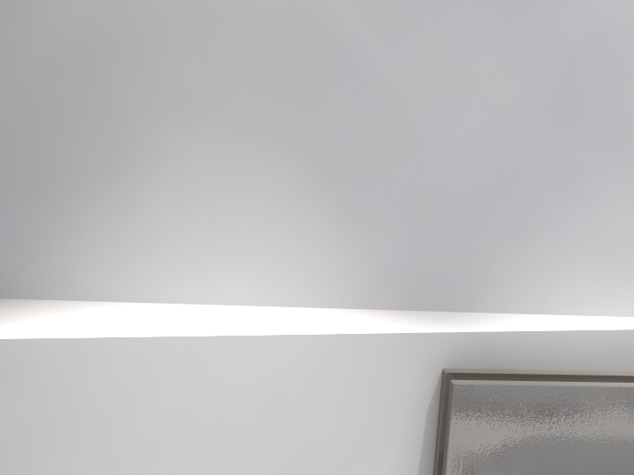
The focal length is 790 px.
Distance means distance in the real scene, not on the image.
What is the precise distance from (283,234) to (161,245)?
0.83ft

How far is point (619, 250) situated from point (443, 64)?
584 mm

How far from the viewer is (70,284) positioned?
163 centimetres

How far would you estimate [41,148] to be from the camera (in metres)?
1.57

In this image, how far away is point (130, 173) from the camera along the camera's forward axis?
160 centimetres

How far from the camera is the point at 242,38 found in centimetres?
156

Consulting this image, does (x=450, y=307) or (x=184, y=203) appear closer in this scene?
(x=184, y=203)

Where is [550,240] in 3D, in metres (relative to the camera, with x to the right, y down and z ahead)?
(0.51, 0.01, 1.72)

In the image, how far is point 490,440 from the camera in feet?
5.13

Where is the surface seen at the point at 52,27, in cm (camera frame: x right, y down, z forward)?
(-51, -40, 152)

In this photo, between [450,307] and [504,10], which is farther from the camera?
[450,307]

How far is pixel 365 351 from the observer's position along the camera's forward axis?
5.14 ft

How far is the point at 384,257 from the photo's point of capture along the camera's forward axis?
66.7 inches

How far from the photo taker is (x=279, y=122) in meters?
1.60

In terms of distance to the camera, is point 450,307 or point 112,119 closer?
point 112,119

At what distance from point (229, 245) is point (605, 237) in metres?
0.83

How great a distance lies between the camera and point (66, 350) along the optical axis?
4.71 ft

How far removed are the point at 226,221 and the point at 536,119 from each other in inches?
27.2

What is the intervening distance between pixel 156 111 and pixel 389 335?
64 centimetres

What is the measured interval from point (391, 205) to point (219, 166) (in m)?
0.37

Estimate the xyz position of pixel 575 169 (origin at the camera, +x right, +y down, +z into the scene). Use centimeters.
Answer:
(56, -15, 170)
